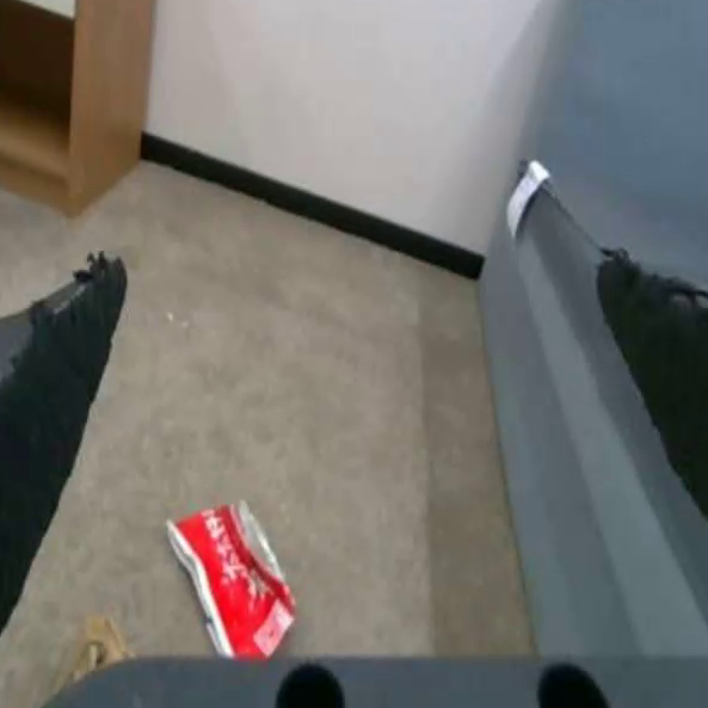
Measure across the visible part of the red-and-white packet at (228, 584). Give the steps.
True size: about 8.5 cm
Edge pixels: (198, 597), (278, 564)
Apparent size = sqrt((278 - 198)^2 + (597 - 564)^2) = 87 px
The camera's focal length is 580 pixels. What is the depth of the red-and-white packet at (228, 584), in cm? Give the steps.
Distance = focal length * true size / apparent size = 580 * 8.5 / 87 = 56.7 cm
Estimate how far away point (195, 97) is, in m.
1.33
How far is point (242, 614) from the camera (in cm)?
57.8
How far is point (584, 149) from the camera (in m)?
1.08
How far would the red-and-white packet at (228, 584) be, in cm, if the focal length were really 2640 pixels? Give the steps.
Distance = focal length * true size / apparent size = 2640 * 8.5 / 87 = 257.9 cm
